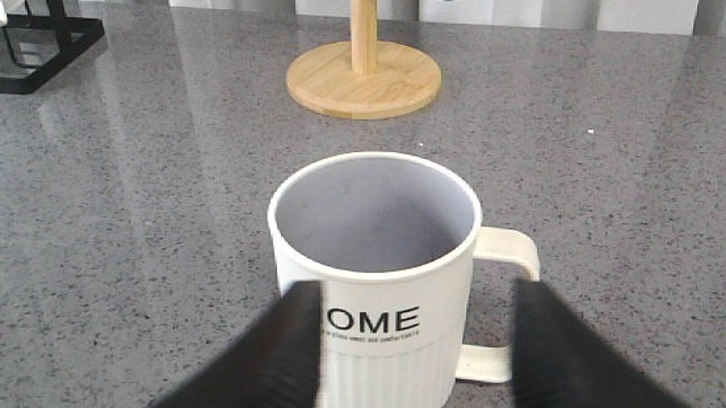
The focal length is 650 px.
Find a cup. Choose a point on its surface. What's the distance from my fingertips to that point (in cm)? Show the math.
Where the fingertips would meet: at (432, 348), depth ≈ 11.7 cm
Cup: at (384, 226), depth ≈ 30.5 cm
Ahead = object depth − fingertip depth = 30.5 − 11.7 = 18.8 cm
Right of the fingertips ≈ -1.8 cm
Down from the fingertips ≈ -0.6 cm
Distance = √(ahead² + right² + down²) = √(18.8² + (-1.8)² + (-0.6)²) = 18.9 cm
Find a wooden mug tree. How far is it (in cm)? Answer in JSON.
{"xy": [363, 78], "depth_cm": 53.8}
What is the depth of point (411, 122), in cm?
50.5
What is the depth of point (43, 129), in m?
0.472
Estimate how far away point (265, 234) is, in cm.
38.9
